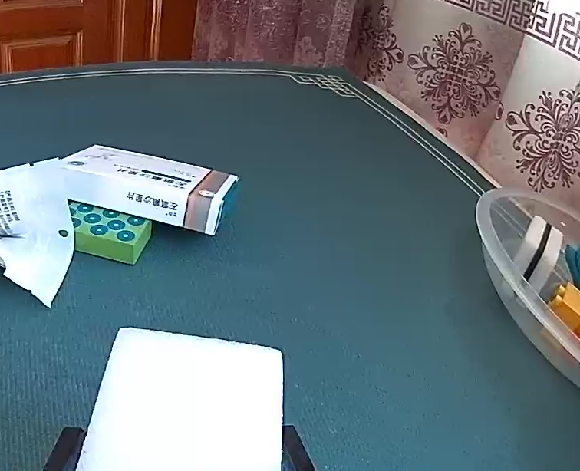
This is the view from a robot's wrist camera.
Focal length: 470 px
How much distance separates the camera from the surface at <531, 120>? (Unit: m) Leave out the unit.
0.452

what depth is the surface at <89, 132> at
(Unit: m) Leave out the unit.
0.354

Estimate, in the real 3D scene, the distance from the surface at <2, 251> to the surface at <354, 1>. (Unit: m) Leave out the unit.
0.589

What is the depth value of the surface at <130, 450>? (Unit: m) Leave out the unit.
0.088

I need the depth offset of the surface at <354, 1> relative to the surface at <154, 470>, please. (Unit: m) Leave out the unit.
0.528

